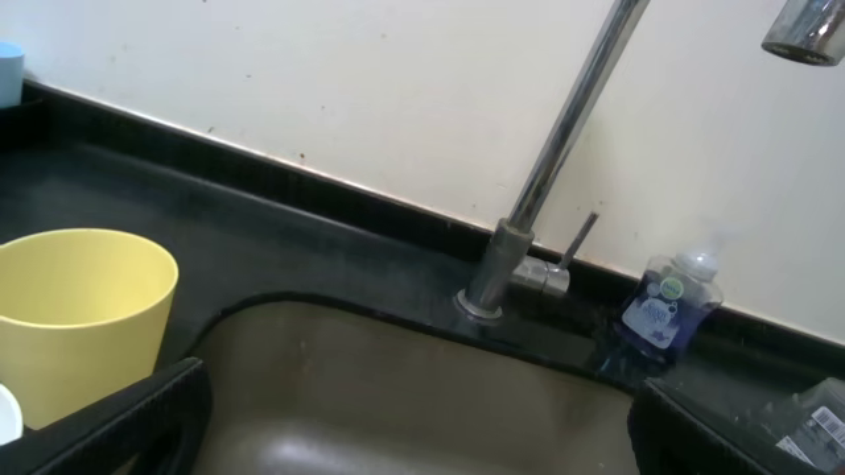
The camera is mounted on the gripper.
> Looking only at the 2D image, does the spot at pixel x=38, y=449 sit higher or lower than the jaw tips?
In the 2D image, the spot at pixel x=38, y=449 appears lower than the jaw tips.
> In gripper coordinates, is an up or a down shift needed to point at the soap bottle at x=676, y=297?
Move the gripper down.
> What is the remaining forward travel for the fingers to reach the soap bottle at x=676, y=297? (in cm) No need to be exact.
Looks like 29 cm.
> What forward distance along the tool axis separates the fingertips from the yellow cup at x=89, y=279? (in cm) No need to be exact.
About 13 cm along the axis.
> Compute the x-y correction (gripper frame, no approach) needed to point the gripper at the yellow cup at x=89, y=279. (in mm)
Go 190 mm to the left and 57 mm down.
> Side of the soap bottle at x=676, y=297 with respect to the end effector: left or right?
Should be right.
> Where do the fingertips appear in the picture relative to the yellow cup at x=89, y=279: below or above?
The fingertips appear below the yellow cup at x=89, y=279 in the picture.
